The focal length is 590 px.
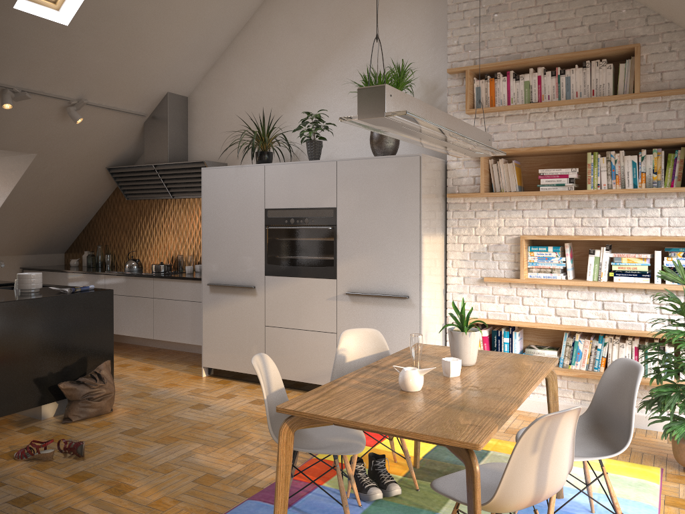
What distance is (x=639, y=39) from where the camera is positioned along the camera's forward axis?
13.9ft

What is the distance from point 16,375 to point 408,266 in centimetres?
296

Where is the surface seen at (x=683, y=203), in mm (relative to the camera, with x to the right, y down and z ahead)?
(2373, -199, 4119)

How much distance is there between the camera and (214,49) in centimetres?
641

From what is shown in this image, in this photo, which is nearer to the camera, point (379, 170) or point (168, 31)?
point (379, 170)

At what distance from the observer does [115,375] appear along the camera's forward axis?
5.75 meters

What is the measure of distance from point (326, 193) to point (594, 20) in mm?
2429

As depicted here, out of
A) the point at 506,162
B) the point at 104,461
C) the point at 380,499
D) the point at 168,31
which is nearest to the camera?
the point at 380,499

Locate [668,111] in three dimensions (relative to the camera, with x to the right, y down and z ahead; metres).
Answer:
(2.29, -0.84, 4.16)

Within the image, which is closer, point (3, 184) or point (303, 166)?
point (303, 166)

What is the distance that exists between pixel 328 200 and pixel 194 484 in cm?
245

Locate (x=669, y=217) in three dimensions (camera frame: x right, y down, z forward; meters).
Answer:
(2.30, -0.10, 4.17)

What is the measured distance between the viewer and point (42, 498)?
315 cm

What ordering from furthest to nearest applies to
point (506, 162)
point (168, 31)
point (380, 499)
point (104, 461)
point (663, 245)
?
point (168, 31)
point (506, 162)
point (663, 245)
point (104, 461)
point (380, 499)

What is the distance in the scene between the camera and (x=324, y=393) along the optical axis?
2440mm

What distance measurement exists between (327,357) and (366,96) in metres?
3.27

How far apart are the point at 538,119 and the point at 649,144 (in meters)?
0.81

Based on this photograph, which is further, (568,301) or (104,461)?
(568,301)

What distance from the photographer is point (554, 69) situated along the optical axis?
481cm

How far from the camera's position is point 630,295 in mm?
4287

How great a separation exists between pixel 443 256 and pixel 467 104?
1261 millimetres

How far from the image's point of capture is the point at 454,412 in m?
2.20

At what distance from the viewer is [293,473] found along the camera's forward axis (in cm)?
299
